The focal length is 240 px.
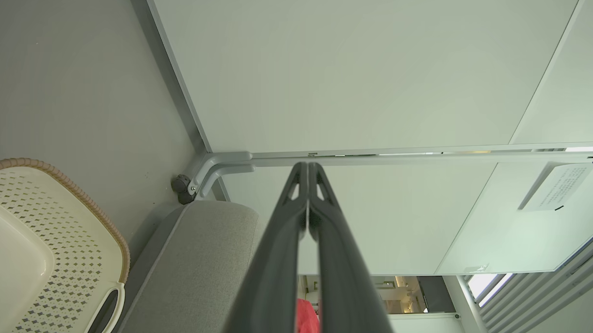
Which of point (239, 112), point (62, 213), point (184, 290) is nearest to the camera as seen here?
point (62, 213)

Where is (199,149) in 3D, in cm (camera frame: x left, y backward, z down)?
(40.2, -98.6, -7.3)

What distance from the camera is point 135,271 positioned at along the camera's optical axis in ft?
1.892

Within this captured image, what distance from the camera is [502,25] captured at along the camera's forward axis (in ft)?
1.929

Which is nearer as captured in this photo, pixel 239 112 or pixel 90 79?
pixel 90 79

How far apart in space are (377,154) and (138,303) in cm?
84.4

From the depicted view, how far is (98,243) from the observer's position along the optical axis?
0.431m

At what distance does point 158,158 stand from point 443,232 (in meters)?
1.352

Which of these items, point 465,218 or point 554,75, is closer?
point 554,75

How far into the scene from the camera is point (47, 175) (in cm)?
32.3

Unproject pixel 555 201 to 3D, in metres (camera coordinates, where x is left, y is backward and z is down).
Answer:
(-1.251, -1.072, 0.171)

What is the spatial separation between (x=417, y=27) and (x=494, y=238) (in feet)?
4.133

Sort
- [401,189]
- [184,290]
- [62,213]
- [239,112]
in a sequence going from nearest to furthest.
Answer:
[62,213]
[184,290]
[239,112]
[401,189]

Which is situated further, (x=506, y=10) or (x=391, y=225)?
(x=391, y=225)

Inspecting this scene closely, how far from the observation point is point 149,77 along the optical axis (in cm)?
71.3

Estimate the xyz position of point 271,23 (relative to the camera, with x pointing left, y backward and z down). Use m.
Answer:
(0.067, -0.634, -0.397)

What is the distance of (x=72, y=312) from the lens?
395mm

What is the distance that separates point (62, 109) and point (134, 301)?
1.413ft

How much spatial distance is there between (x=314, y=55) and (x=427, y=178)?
69.3 centimetres

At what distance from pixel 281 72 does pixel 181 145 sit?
1.534 feet

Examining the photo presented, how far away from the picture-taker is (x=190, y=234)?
0.636 metres

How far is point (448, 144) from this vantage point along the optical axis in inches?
34.25

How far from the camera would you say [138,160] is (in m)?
0.674
